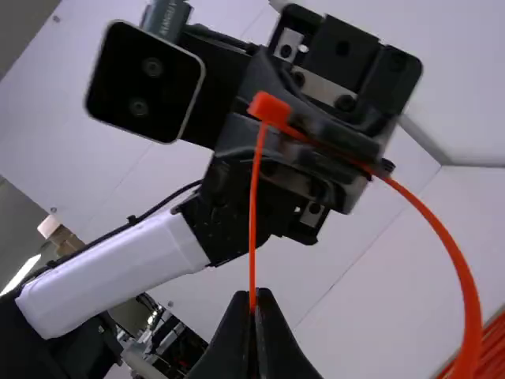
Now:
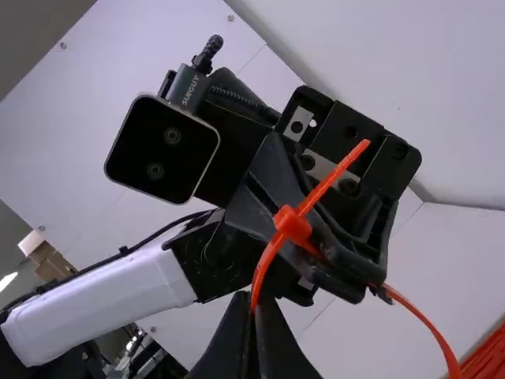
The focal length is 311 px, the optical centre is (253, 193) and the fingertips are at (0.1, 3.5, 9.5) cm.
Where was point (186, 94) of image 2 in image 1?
[163, 22]
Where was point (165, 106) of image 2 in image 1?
[140, 31]
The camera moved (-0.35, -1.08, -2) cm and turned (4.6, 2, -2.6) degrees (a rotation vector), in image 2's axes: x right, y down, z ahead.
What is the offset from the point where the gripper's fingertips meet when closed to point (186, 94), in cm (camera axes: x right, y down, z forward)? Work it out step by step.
Match in image 1: (163, 22)
Lens distortion: small
Without the rotation = (163, 22) rotated by (-4.6, -2, 2.6) degrees = (162, 48)
Shift in y = 48 - 94 = -46 px
Pixels from centre = 48 - 193 = -145 px
Depth = (focal length * move down - pixels from centre * move ahead) / shift = (311 * (-1.08) - (-145) * (-2)) / (-46) = (-335.88 - 290) / (-46) = -625.88 / (-46) = 13.6 cm
Right of the camera = (x - centre x) * depth / focal length = (186 - 253) * 13.6 / 311 = -2.9 cm
Down from the camera = (y - centre y) * depth / focal length = (94 - 193) * 13.6 / 311 = -4.3 cm
From the fingertips = (right, down, depth) - fingertips = (-2.9, -4.3, 13.6) - (0.1, 3.5, 9.5) = (-3.0, -7.8, 4.1) cm
Is that point where the fingertips would close? no
